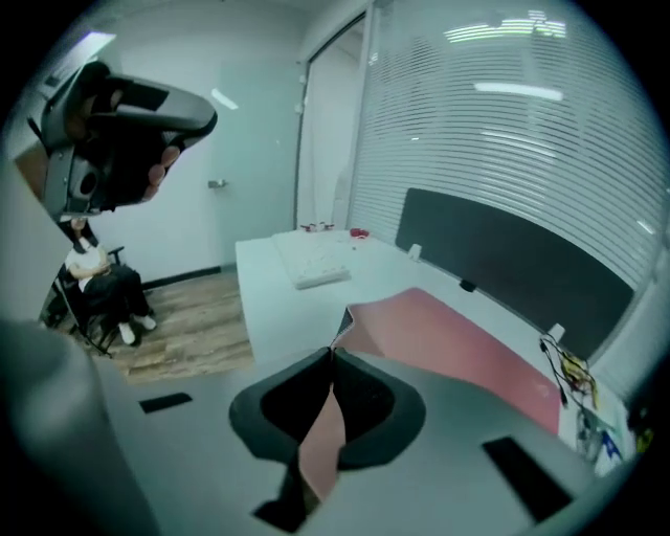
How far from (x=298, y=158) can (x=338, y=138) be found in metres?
0.664

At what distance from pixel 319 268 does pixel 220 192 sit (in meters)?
1.510

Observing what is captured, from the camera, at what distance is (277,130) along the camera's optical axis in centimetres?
111.7

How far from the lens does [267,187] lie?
1.359 meters

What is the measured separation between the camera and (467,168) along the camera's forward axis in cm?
35.6

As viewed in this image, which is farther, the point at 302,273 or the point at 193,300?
the point at 193,300

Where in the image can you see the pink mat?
[462, 335]

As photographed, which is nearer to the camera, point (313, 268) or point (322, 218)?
point (313, 268)

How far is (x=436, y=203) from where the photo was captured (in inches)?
17.35

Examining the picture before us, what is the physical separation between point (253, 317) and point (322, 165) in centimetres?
194.6

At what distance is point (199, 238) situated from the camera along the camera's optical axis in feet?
4.250

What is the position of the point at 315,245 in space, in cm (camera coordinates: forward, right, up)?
(48.5, -6.0, 7.7)

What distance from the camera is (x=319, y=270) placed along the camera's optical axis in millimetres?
354

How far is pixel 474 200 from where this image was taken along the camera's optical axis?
36.7 cm

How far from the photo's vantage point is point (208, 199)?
1177 millimetres

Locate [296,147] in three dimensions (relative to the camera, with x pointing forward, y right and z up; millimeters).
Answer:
(1264, -363, 1176)

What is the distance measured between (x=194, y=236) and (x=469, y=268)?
80.17 inches
